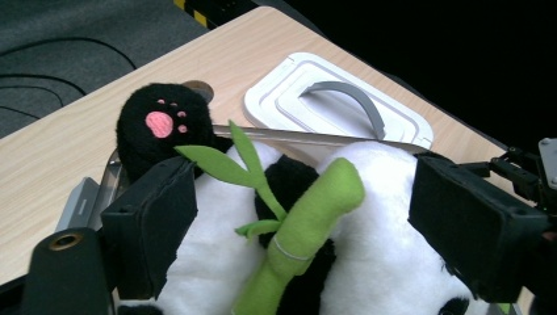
[INFO] the spot at (33, 26) camera range: 1270 millimetres
[INFO] estimated depth of the spot at (311, 96): 403 millimetres
[INFO] farther from lens, the spot at (427, 145) or the spot at (111, 176): the spot at (427, 145)
[INFO] d(the spot at (33, 26), the spot at (427, 145)): 1673 millimetres
